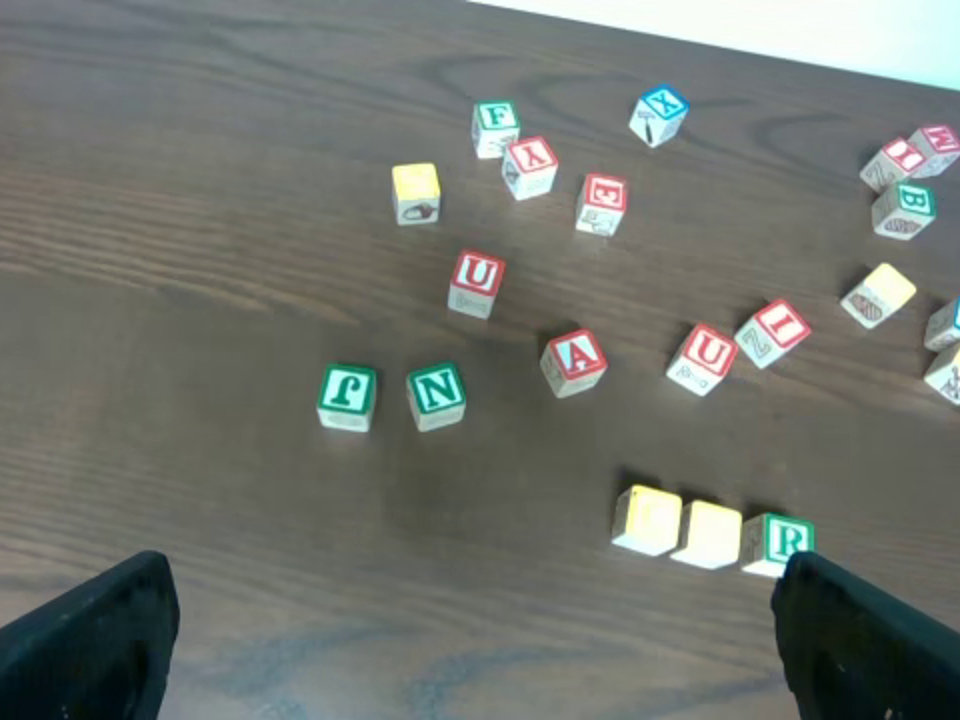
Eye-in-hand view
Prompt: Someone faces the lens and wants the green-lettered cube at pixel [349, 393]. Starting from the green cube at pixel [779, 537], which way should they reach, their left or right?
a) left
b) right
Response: b

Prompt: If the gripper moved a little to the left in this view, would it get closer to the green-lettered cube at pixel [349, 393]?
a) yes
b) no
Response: a

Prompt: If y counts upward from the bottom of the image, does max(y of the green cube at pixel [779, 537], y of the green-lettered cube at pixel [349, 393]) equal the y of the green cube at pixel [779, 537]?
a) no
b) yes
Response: a

